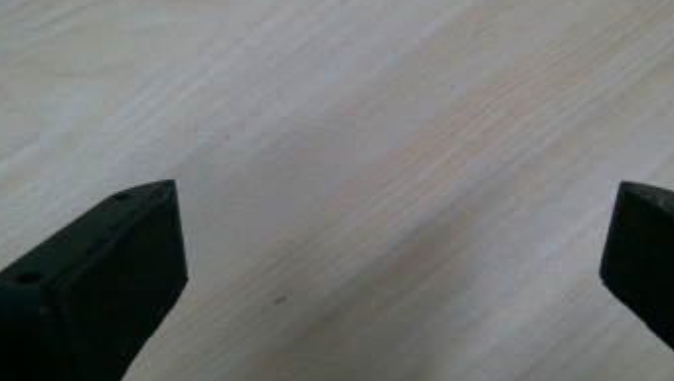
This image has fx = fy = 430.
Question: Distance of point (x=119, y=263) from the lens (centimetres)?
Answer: Approximately 6.9 centimetres.

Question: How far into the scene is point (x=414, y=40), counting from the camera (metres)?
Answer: Around 0.148 metres.

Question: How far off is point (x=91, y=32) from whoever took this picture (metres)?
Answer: Maybe 0.145 metres.

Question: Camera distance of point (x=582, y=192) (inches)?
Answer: Around 5.5 inches.

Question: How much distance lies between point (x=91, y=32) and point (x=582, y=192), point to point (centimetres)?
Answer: Looks like 17.2 centimetres.

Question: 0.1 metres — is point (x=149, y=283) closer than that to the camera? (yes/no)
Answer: Yes.

